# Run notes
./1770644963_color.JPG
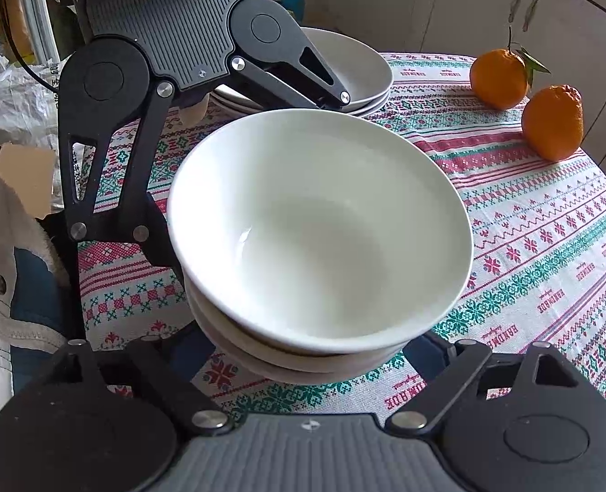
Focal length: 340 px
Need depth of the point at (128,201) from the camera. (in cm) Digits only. 12.7
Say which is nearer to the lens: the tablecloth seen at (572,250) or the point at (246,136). point at (246,136)
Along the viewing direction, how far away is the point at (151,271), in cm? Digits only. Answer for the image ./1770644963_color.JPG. 19.8
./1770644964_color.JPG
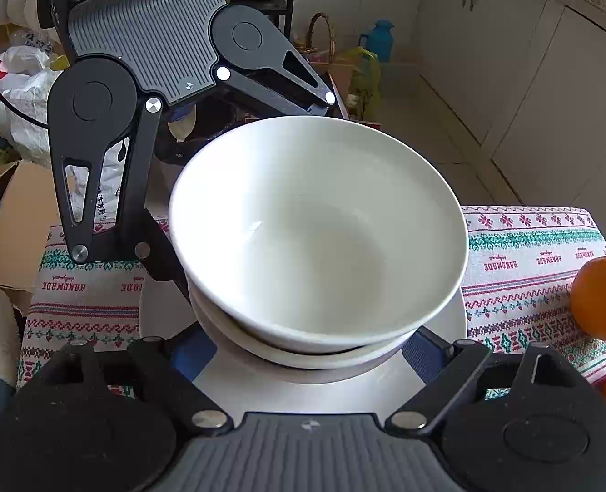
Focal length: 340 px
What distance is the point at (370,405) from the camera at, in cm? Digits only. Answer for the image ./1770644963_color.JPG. 16.6
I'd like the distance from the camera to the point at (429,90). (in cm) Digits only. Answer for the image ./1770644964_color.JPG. 141.6
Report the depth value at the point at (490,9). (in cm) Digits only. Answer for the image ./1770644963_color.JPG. 78.8
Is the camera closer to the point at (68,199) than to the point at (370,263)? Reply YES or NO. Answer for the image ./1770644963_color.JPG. YES
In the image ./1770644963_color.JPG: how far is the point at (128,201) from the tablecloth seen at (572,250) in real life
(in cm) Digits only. 34.6
